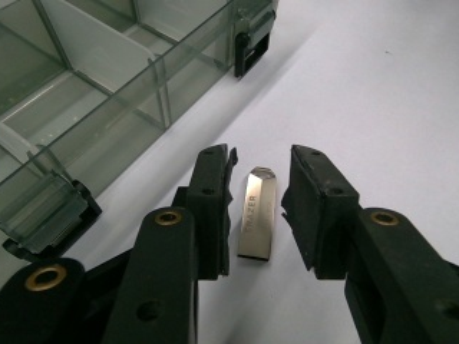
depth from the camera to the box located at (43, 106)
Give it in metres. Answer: 0.143 m
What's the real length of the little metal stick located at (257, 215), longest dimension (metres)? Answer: 0.038 m
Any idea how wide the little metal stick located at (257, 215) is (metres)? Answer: 0.012 m
